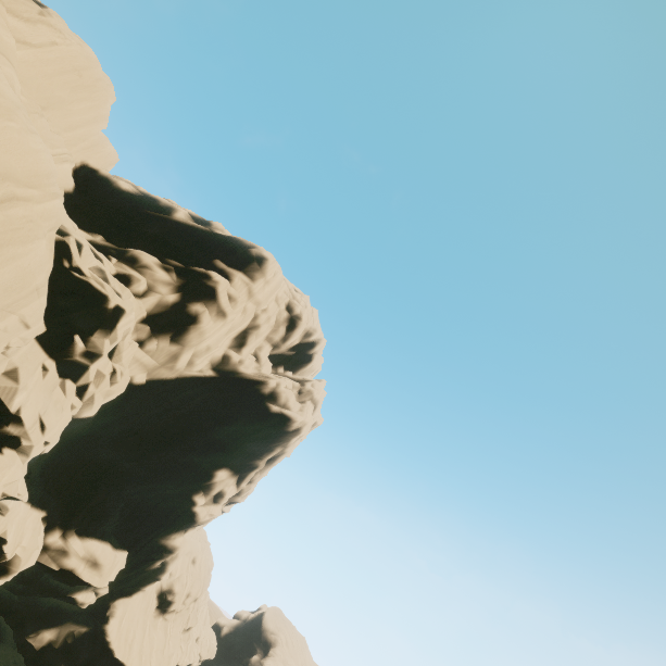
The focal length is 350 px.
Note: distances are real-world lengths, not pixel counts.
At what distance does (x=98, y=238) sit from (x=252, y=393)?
54.0 feet

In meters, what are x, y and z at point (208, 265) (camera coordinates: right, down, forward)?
(-9.91, -5.17, 26.52)

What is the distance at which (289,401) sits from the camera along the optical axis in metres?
33.3

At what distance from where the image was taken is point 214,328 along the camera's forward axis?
25.7m

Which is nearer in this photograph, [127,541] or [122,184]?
[122,184]

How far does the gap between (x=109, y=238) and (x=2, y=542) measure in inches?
739

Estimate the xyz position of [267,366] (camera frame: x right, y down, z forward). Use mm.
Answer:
(-6795, 3311, 34037)

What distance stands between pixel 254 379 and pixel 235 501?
1698cm

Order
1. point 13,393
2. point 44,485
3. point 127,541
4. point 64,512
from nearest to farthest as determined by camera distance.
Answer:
1. point 13,393
2. point 44,485
3. point 64,512
4. point 127,541

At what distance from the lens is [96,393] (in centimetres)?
1959

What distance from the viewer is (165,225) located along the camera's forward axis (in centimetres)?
2589

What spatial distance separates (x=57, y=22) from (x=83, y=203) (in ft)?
32.2

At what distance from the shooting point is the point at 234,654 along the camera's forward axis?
79.3m

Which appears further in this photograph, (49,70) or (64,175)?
(64,175)

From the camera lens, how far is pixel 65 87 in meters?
19.6

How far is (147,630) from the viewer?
3295 centimetres

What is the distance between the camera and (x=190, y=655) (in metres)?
39.0

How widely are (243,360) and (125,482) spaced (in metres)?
14.4

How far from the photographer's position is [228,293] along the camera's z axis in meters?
26.2

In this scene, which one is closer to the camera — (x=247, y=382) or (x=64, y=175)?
(x=64, y=175)

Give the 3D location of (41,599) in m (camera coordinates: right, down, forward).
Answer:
(-24.80, 22.37, 28.78)

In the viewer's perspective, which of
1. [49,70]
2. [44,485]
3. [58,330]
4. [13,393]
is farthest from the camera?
[44,485]

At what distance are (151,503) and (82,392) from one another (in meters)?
17.8
